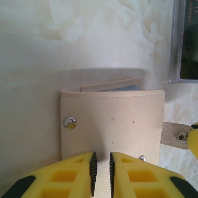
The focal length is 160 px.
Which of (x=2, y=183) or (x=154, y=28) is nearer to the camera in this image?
(x=2, y=183)

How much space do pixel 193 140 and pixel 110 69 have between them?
3.32 inches

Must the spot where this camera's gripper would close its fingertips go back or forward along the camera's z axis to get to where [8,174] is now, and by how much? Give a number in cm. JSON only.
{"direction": "back", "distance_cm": 1.9}

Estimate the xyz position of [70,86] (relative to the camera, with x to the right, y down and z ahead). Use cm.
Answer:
(-1.6, -0.7, 9.0)

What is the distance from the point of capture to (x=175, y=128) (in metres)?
0.136

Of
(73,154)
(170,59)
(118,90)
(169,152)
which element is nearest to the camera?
(73,154)

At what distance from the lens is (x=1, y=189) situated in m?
0.074

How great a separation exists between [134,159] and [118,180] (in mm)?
19

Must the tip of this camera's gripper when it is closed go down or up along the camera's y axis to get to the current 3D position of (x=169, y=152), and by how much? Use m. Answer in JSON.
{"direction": "down", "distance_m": 0.039}

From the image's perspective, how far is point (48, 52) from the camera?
0.256 feet

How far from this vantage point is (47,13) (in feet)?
0.243

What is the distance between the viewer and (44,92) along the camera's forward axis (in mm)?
80

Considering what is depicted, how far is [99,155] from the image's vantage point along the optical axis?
0.093m

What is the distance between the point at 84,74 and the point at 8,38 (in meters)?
0.042

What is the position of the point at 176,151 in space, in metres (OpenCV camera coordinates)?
(0.118, 0.079, 0.243)

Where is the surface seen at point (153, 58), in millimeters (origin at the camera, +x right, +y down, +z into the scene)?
(49, -36, 147)

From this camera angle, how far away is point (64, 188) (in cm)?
5.8

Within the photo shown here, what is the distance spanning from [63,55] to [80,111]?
0.030 metres

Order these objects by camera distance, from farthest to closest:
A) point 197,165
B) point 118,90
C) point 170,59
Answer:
point 197,165 > point 170,59 > point 118,90

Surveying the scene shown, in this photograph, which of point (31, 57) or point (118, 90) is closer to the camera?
point (31, 57)

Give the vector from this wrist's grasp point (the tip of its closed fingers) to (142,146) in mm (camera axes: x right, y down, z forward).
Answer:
(29, -1, 20)

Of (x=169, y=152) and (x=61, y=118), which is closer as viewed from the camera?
(x=61, y=118)

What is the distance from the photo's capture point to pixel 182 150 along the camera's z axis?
0.860 ft

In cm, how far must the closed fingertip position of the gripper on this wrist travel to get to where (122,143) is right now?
1.6

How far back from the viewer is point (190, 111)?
0.256 m

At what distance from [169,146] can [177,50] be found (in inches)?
4.88
